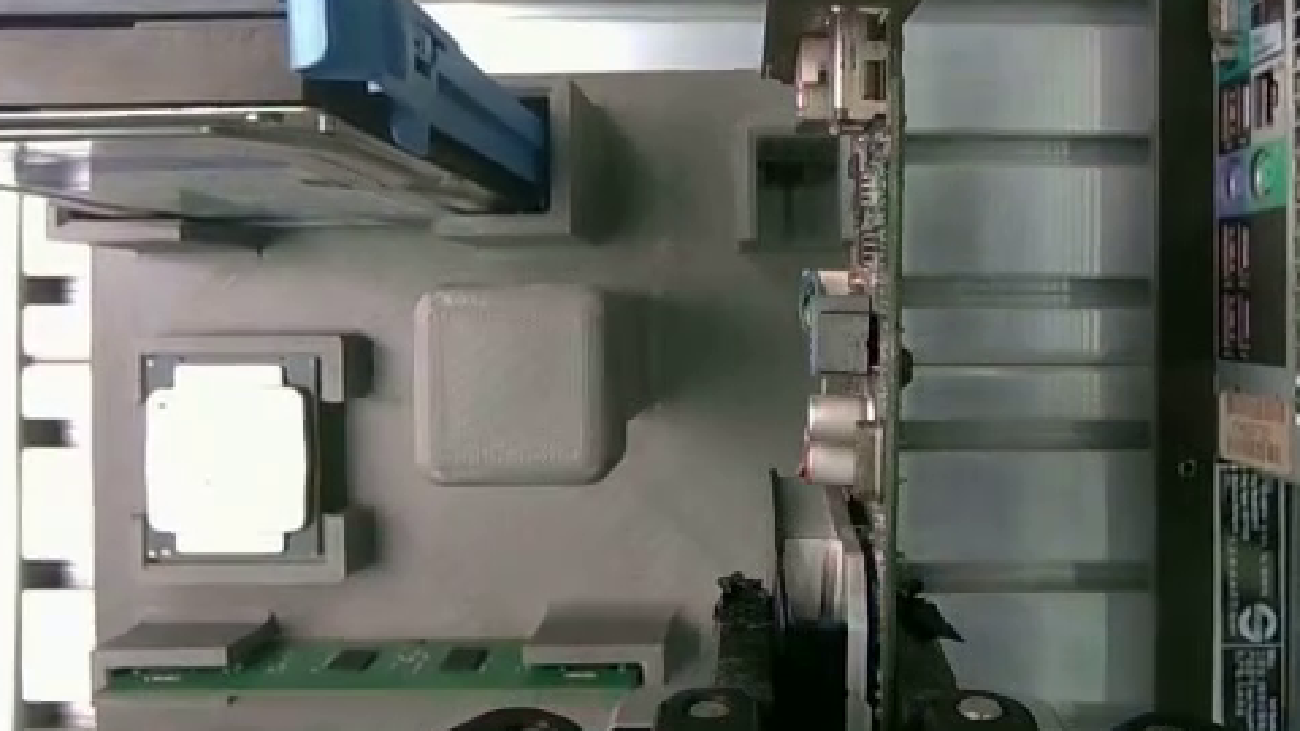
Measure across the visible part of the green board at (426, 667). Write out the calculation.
Real span ≈ 11.7 cm
Endpoints: (128, 669), (588, 666)
Span in the image = √((588 − 128)² + (669 − 666)²) = 460 px
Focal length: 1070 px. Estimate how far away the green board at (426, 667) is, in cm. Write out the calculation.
Distance from the camera = focal length × real span ÷ span in the image = 1070 × 11.7 ÷ 460 = 27.2 cm
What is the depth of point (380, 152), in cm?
17.3
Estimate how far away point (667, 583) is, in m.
0.292
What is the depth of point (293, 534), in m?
0.278
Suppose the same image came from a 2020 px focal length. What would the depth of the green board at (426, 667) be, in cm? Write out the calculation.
Distance from the camera = focal length × real span ÷ span in the image = 2020 × 11.7 ÷ 460 = 51.4 cm
